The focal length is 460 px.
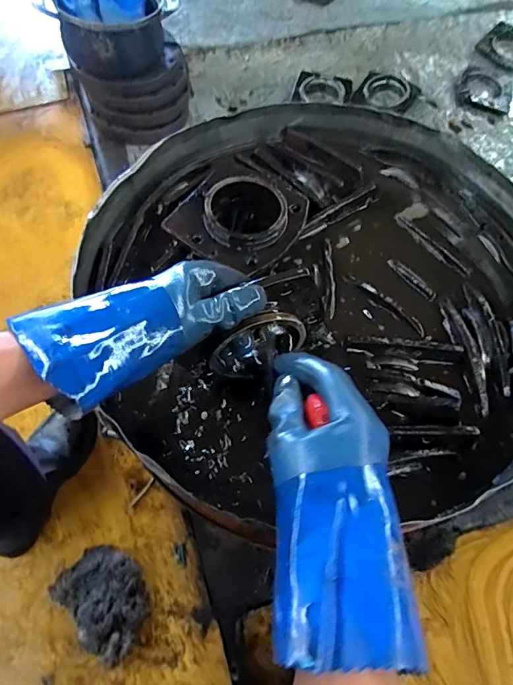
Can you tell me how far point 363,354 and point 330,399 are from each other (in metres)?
0.231

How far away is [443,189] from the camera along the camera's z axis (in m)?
0.673

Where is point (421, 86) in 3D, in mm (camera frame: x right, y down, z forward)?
(455, -703, 1267)

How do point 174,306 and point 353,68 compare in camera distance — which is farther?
point 353,68

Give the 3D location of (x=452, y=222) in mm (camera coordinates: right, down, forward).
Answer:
(288, -177, 678)

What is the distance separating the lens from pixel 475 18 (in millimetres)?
1349

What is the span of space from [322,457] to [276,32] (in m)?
1.534

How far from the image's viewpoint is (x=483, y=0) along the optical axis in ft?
4.954

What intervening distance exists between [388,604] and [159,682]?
63.5 centimetres

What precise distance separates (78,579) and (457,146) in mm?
878

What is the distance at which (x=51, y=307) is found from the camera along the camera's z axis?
1.238 ft

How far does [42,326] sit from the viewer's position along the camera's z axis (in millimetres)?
355

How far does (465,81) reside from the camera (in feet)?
4.201

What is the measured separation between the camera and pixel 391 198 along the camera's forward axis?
67.2 cm

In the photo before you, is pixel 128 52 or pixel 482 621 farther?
pixel 128 52

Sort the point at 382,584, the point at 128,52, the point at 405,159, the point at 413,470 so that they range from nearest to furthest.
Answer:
1. the point at 382,584
2. the point at 413,470
3. the point at 405,159
4. the point at 128,52

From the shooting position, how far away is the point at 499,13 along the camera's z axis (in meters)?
1.352

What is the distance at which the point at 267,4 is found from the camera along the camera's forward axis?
4.998 ft

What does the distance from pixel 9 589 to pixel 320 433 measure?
0.729 m

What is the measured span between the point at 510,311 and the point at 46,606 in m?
0.838

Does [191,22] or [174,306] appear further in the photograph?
[191,22]

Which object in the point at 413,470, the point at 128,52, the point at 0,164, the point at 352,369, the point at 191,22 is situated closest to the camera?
the point at 413,470

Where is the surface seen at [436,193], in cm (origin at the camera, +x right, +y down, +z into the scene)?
(26.6, -22.0, 68.1)
